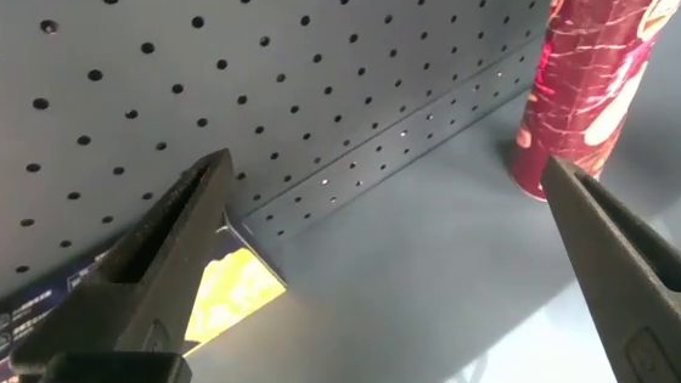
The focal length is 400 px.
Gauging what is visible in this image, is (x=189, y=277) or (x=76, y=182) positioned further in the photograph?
(x=76, y=182)

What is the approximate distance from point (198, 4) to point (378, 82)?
4.93 inches

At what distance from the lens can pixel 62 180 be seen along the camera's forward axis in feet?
0.671

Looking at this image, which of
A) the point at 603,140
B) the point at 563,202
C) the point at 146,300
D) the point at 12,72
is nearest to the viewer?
the point at 146,300

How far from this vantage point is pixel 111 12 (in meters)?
0.168

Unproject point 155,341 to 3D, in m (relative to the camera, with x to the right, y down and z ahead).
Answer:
(-0.037, 0.030, 0.081)

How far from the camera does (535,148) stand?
0.270 metres

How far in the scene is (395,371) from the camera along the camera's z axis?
0.853 feet

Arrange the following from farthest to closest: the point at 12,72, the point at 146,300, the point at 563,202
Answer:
the point at 12,72
the point at 563,202
the point at 146,300

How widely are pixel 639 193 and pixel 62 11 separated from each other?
0.369 metres

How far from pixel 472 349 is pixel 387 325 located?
0.190ft

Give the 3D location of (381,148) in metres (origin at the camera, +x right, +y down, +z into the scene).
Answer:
(0.033, -0.034, 0.316)

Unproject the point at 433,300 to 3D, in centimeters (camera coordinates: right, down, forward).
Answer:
(6.6, 7.7, 28.1)

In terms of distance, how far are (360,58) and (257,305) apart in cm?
18.9

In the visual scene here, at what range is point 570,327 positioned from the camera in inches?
9.92

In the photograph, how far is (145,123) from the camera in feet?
0.678

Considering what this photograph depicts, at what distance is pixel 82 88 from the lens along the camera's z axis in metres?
0.181

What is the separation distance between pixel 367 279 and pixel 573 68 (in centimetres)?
19.1

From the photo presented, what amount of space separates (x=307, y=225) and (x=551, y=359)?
0.196 metres

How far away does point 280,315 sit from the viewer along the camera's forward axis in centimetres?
29.6

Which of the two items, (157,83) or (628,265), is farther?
(157,83)

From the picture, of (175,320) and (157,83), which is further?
(157,83)

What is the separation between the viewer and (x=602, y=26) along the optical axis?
0.186 metres
